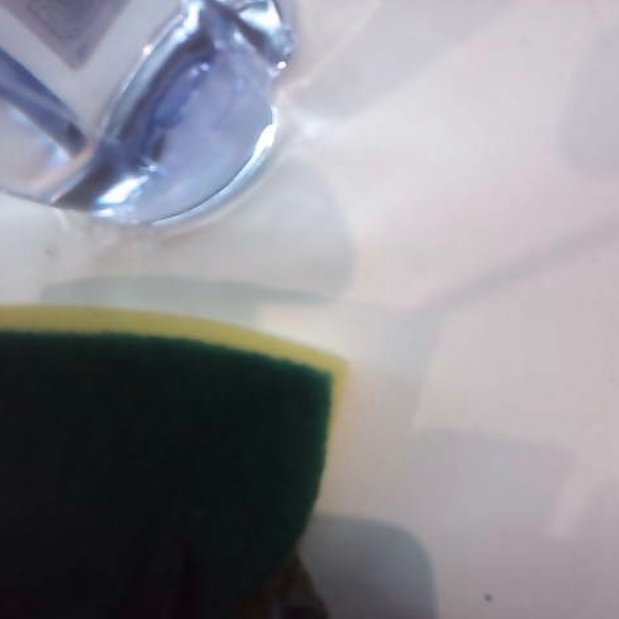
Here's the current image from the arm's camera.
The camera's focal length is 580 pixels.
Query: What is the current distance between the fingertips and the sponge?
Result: 27 millimetres
